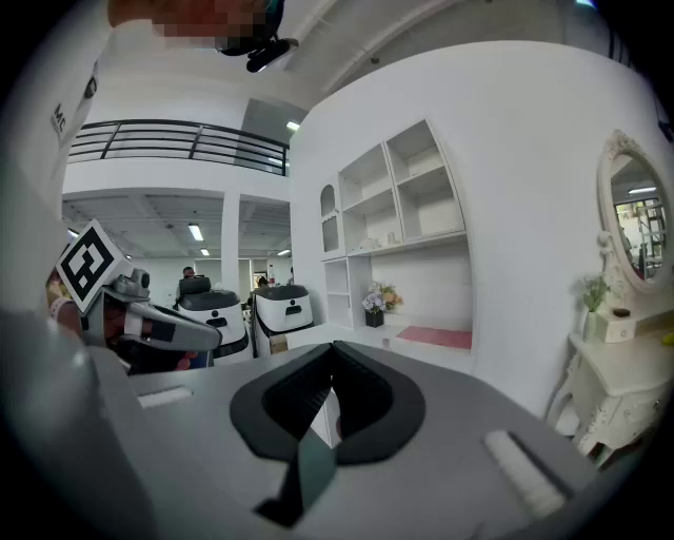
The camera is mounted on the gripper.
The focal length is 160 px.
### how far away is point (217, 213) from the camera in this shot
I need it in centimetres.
It's about 255.1 centimetres away.

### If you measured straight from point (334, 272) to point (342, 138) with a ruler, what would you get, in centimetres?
About 134.1 centimetres, straight-line.

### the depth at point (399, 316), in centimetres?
The depth is 101.1 centimetres.

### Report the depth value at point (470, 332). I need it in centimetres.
66.2 centimetres or so.

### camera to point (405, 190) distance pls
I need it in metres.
Point (405, 190) sits about 0.803 metres away.

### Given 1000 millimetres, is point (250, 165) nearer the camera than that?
No.

